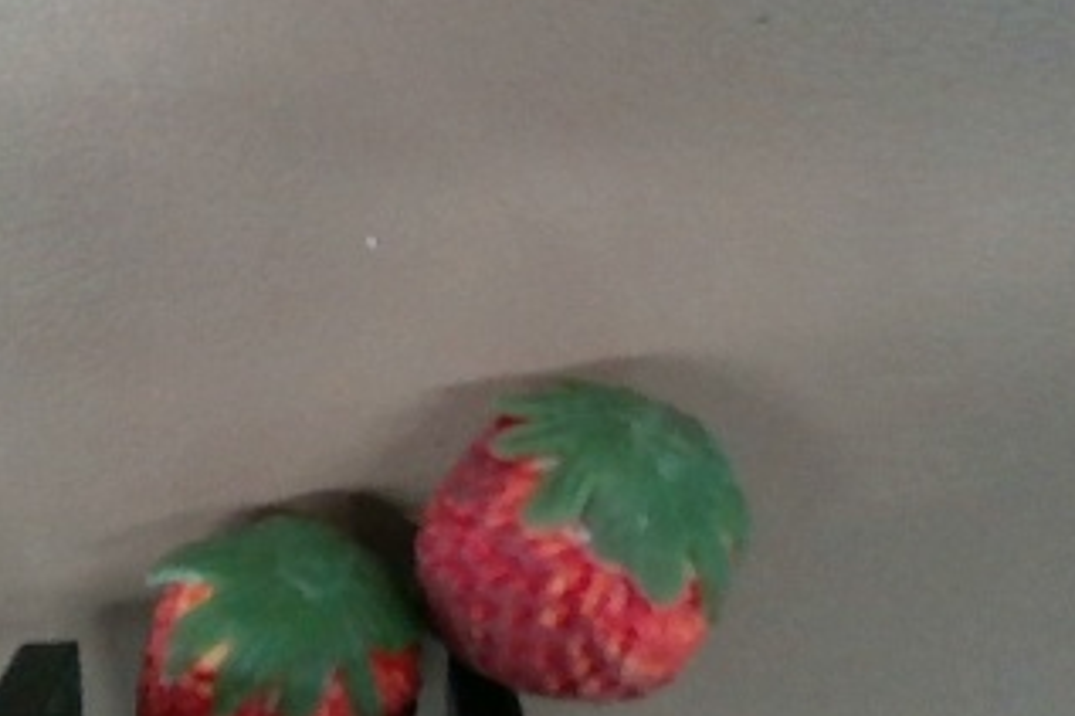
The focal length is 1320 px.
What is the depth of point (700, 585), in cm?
13.2
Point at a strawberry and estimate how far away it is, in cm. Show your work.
Pixel: (588, 527)
Edges: (519, 686), (638, 394)
Size in the image = sqrt((638 - 519)^2 + (686 - 394)^2) = 315 px
Real size ≈ 3.3 cm
Depth = focal length * real size / size in the image = 1320 * 3.3 / 315 = 13.8 cm
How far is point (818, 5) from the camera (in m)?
0.132
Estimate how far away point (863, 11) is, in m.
0.132
